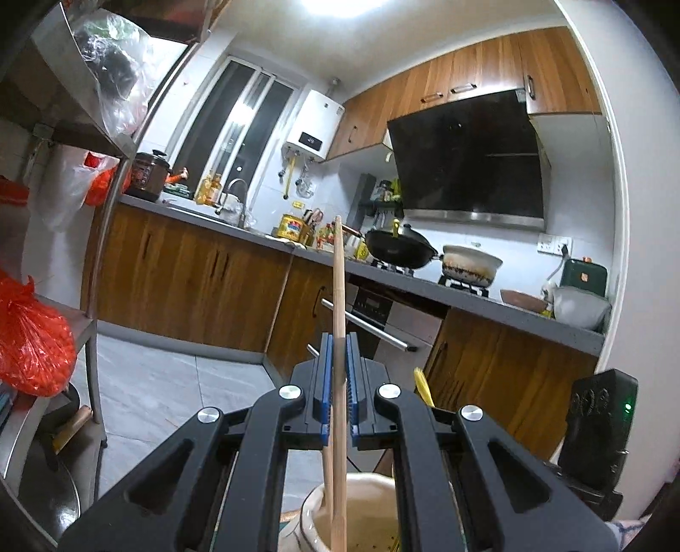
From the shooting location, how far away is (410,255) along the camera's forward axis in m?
1.150

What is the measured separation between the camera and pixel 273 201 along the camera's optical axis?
1.955 m

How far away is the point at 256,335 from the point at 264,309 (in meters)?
0.173

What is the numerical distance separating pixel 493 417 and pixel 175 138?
2.355 metres

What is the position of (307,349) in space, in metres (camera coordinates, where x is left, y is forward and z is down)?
(0.137, 1.187, 0.331)

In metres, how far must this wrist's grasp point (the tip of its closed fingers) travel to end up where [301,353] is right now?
1.144

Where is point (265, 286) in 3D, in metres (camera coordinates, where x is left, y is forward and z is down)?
(0.418, 1.494, 0.045)

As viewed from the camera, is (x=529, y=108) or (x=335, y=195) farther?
(x=335, y=195)

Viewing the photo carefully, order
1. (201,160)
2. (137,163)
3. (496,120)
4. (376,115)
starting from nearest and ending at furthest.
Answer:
(496,120), (137,163), (376,115), (201,160)

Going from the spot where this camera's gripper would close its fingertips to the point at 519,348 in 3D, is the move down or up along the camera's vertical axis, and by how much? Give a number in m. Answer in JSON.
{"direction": "down", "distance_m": 0.121}

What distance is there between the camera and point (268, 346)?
1.553 m

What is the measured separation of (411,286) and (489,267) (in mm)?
345

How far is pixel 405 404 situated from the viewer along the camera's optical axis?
7.2cm

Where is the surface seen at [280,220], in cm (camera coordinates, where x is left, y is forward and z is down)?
(44.1, 199.1, -45.7)

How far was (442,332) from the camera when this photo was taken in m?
0.652

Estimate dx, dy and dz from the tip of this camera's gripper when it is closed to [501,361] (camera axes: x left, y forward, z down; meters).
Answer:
(-0.379, 0.362, 0.156)

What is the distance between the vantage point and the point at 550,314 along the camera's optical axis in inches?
22.33

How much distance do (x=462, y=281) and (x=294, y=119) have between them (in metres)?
1.796

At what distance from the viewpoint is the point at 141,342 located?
3.746 feet

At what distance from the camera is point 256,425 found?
2.46 inches

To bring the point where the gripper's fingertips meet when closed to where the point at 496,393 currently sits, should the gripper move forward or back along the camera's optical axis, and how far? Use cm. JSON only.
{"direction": "forward", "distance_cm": 34.8}

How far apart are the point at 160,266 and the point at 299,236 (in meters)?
1.002

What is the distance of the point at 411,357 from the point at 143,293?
1321mm

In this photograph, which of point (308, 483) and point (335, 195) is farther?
point (335, 195)

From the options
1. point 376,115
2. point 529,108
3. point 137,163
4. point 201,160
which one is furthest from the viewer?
point 201,160

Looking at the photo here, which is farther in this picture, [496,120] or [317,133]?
[317,133]

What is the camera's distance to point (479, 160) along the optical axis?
1006 millimetres
